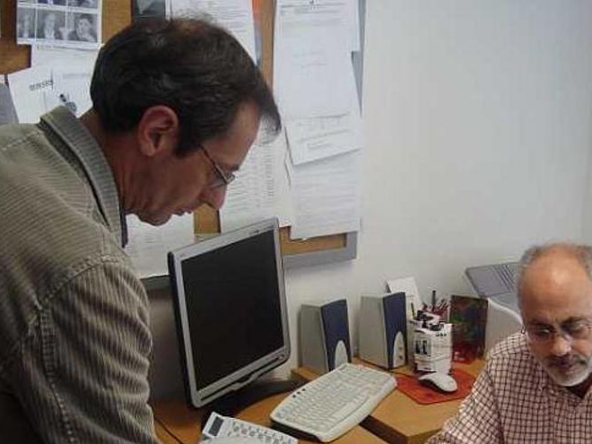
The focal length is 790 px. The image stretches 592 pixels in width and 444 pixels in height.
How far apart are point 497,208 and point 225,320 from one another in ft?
3.74

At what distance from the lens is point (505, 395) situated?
5.61ft

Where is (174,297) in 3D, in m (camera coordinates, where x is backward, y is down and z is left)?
(-1.77, 0.17, 0.27)

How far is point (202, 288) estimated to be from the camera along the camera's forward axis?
1855 mm

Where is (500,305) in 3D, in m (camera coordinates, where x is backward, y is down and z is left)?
(-2.33, 0.25, -0.61)

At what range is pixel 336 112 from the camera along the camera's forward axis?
2210 millimetres

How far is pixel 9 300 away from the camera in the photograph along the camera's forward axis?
0.78 m

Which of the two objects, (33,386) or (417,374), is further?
(417,374)

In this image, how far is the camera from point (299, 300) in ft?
7.40

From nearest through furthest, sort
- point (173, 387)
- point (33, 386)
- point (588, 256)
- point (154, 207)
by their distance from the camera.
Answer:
1. point (33, 386)
2. point (154, 207)
3. point (588, 256)
4. point (173, 387)

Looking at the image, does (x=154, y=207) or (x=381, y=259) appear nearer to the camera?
(x=154, y=207)

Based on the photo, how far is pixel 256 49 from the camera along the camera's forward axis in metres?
2.04

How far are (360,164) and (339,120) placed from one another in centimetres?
15

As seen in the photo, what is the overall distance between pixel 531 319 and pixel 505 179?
43.5 inches

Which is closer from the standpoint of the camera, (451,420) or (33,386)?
(33,386)

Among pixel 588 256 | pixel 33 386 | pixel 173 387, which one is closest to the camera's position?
pixel 33 386

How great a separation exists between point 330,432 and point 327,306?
461mm

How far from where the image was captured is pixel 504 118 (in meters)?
2.58

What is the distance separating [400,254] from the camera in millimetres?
2448

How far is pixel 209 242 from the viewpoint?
1.86 metres

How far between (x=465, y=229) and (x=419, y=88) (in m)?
0.50

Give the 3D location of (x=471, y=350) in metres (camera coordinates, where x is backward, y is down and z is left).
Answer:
(-2.37, 0.39, -0.53)

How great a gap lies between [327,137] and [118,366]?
1.47 m
